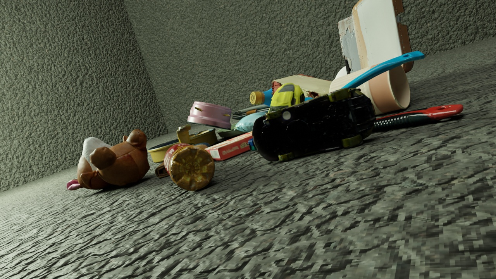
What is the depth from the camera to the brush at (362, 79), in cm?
54.2
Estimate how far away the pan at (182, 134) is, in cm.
92.7
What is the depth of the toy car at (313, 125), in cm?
45.1
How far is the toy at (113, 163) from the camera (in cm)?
73.0
